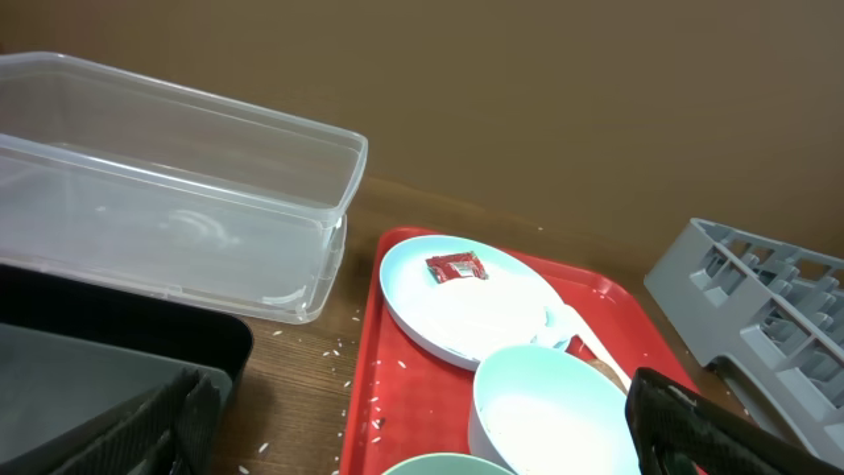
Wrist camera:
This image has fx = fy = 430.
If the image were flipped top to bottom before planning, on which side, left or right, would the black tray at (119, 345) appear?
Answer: Left.
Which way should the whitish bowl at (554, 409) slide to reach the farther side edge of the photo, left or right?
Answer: Left.
